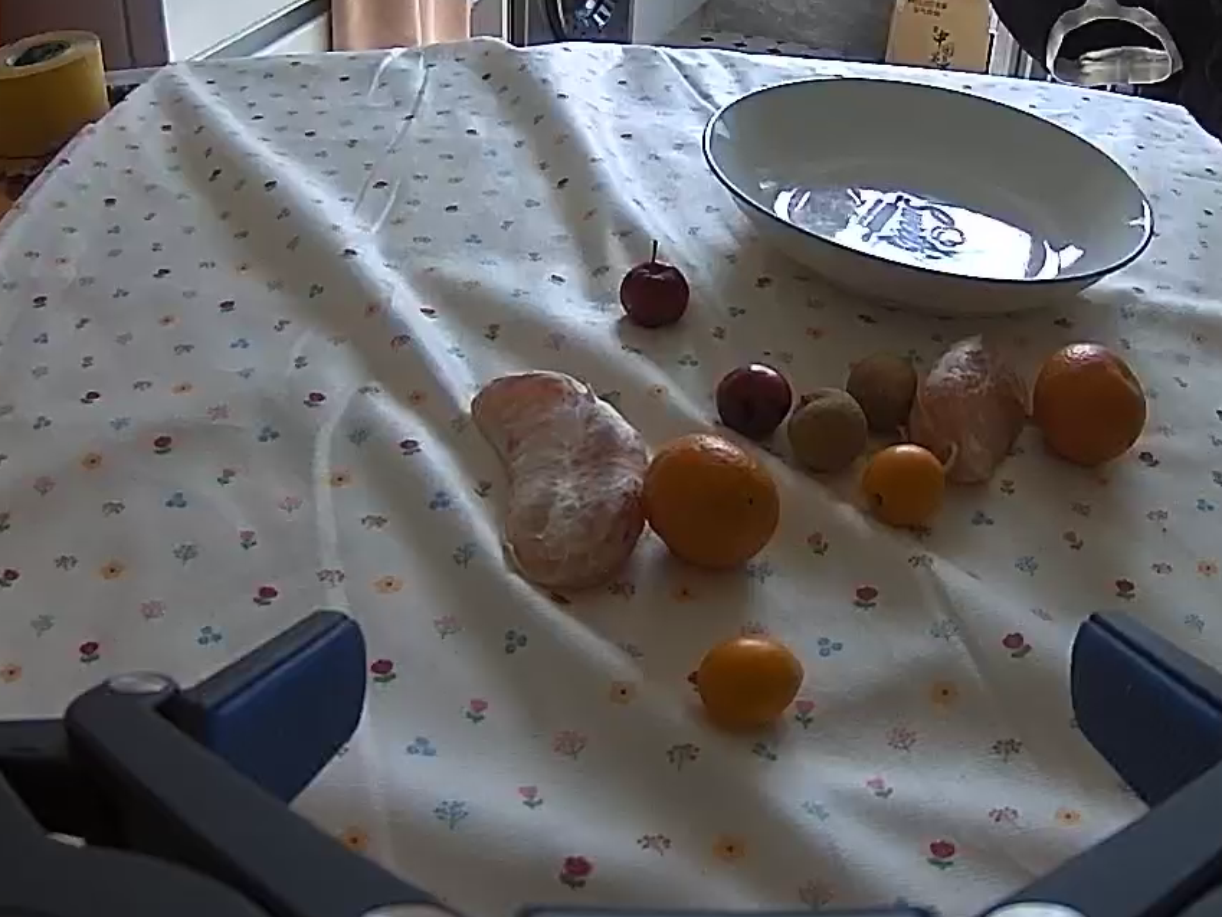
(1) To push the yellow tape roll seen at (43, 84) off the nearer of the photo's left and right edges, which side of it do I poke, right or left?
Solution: right
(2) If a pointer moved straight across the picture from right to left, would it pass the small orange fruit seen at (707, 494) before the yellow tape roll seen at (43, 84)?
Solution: yes
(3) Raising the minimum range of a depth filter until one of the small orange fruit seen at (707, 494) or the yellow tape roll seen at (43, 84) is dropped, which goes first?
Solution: the small orange fruit
